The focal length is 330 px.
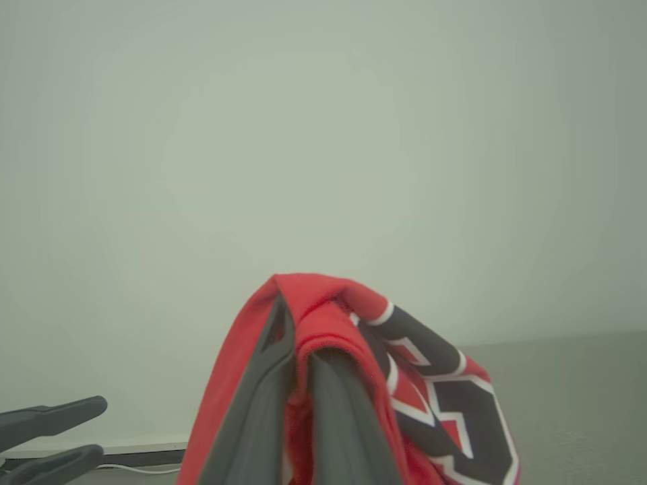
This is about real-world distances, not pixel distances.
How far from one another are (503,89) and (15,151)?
1.045m

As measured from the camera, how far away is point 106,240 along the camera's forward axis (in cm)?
71.0

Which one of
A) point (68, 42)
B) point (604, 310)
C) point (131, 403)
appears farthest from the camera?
point (604, 310)

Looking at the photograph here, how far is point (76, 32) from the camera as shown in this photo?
64.8cm

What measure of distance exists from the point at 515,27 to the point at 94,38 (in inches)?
33.78

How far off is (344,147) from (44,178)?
0.654 metres

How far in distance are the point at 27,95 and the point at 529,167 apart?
1.083 m

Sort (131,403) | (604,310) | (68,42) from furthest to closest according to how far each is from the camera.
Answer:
(604,310) → (131,403) → (68,42)

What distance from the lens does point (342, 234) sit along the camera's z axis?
78.0 centimetres

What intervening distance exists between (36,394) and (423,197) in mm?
1056

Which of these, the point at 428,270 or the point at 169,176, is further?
the point at 428,270

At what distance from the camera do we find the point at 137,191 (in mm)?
706

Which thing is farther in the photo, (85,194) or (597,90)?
(597,90)

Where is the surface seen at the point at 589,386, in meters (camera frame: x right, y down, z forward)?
(0.393, 0.213, 0.499)

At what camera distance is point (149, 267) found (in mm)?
732

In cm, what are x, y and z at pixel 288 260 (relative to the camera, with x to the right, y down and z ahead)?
(-8.5, 4.2, 77.5)

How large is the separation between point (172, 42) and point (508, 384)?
34.30 inches

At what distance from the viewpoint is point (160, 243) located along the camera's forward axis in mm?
729

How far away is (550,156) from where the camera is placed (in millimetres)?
784

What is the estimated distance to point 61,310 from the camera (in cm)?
71.6

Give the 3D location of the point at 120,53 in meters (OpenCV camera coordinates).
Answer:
(-0.413, -0.386, 0.665)

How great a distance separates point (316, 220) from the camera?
768 millimetres

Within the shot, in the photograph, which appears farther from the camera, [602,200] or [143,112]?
[602,200]
